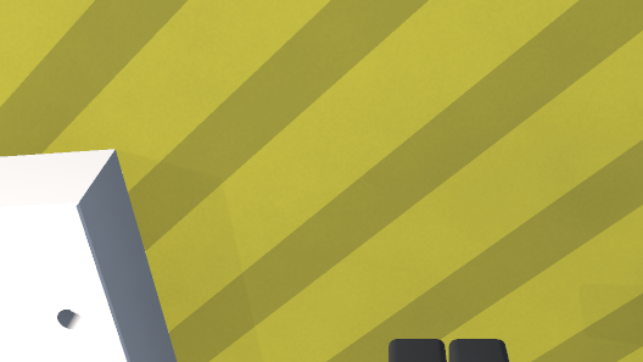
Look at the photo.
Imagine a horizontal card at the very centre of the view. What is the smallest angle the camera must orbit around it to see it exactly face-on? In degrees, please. 32 degrees
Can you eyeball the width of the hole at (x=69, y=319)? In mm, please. 6 millimetres
